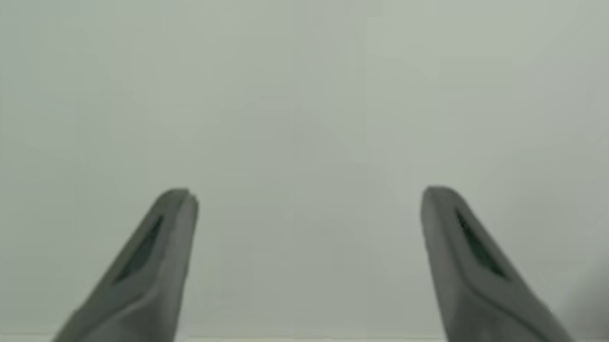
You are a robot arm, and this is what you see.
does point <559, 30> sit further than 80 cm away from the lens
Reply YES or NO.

NO

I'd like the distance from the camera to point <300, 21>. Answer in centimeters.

54.4 cm

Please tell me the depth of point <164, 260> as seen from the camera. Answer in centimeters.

8.6 cm

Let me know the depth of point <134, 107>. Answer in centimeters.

56.3 cm

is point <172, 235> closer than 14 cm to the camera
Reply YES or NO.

YES

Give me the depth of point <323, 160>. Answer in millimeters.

623 mm

